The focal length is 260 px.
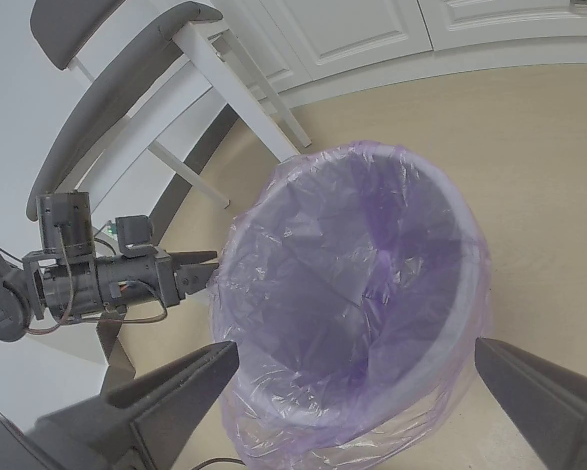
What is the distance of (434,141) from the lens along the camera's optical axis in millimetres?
475

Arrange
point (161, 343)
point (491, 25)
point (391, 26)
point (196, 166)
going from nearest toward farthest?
point (491, 25) < point (391, 26) < point (161, 343) < point (196, 166)

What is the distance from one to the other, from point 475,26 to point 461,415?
0.761 m

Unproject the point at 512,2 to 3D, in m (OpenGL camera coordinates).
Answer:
(0.437, 0.499, -0.291)

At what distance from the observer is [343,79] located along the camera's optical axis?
732 mm

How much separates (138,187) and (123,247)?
88.0cm

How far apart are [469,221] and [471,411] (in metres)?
0.278

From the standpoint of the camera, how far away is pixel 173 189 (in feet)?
3.595

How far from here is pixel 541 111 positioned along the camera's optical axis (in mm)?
335

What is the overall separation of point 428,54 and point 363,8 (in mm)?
210

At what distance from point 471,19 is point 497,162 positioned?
369 mm

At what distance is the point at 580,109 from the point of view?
27.5 cm

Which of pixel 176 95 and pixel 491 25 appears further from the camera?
pixel 491 25

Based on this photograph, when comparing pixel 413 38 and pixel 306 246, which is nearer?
pixel 306 246

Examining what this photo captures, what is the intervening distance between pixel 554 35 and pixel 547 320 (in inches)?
24.40

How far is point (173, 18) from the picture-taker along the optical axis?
7.77 inches

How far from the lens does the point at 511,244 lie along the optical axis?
0.297m

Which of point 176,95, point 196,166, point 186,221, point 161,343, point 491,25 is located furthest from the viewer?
point 196,166

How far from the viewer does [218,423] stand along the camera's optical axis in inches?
18.64

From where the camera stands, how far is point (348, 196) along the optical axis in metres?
0.259

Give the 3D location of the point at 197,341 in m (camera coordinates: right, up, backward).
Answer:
(-0.245, -0.262, -0.627)

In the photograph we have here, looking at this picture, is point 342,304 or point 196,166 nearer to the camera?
point 342,304

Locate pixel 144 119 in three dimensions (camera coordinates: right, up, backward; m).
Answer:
(-0.181, 0.129, -0.276)
